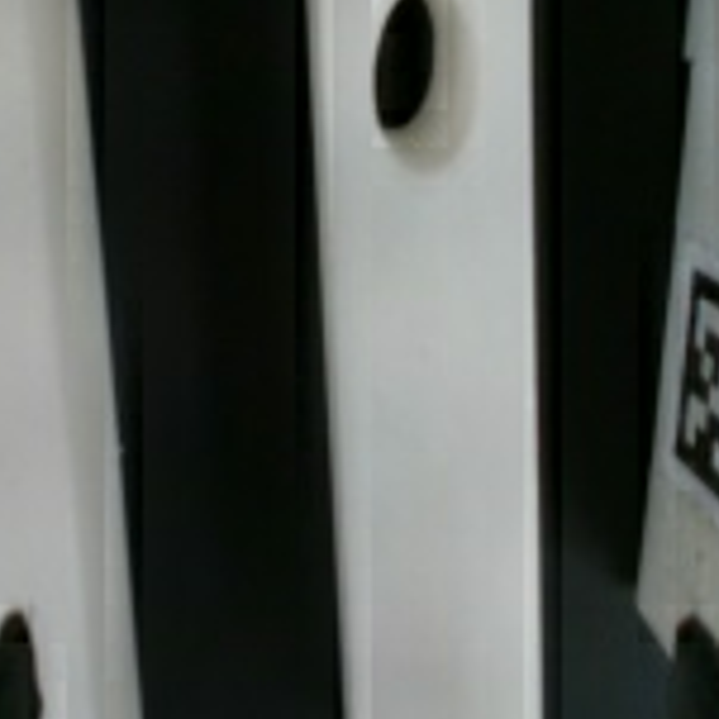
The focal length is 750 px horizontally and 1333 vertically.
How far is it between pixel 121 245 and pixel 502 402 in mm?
69

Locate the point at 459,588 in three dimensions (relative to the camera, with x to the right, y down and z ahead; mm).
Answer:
(15, 20, 120)

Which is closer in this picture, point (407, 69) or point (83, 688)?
point (83, 688)

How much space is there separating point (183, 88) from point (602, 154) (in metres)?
0.078

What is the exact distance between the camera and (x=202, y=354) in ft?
0.456

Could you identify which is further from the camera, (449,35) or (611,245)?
(611,245)

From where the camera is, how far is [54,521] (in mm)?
109

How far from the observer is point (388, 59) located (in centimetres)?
13.5

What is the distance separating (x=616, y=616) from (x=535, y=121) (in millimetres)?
60

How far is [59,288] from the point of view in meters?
0.107

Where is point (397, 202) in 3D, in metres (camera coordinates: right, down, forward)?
(0.006, -0.013, 0.110)

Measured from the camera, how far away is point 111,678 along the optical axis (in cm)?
12.8

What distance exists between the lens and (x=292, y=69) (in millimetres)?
133

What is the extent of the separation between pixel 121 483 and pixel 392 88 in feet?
0.214

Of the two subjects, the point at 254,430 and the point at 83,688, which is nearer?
the point at 83,688

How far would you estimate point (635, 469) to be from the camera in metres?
0.154

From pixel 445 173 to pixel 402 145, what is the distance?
0.69 inches

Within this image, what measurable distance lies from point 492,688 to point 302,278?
5.2 cm

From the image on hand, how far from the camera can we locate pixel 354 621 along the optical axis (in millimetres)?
119

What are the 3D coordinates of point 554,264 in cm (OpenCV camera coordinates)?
(3.7, -1.0, 14.5)

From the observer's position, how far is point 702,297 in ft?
0.454
